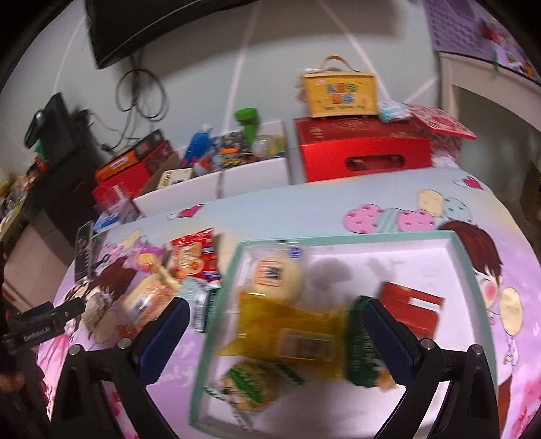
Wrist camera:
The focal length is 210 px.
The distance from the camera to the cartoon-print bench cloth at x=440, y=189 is 10.9 inches.
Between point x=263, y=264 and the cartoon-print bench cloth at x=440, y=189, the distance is 13.2 inches.
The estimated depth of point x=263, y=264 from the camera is 8.5 inches.
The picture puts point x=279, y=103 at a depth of 22.2 inches.
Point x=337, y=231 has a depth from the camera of 11.2 inches.
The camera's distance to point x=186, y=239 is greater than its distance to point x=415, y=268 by 2.9 inches.
